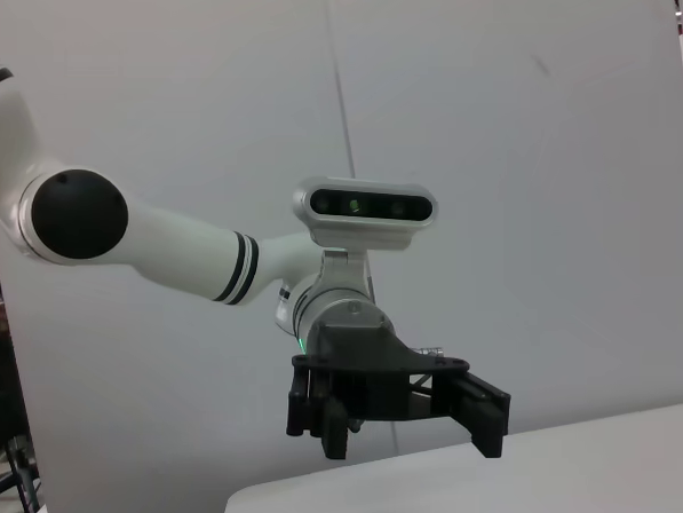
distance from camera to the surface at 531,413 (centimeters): 89.8
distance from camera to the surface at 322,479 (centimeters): 83.3
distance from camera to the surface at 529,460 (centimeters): 79.1
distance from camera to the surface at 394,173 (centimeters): 85.8
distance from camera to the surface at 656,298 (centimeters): 90.3
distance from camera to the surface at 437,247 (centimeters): 87.2
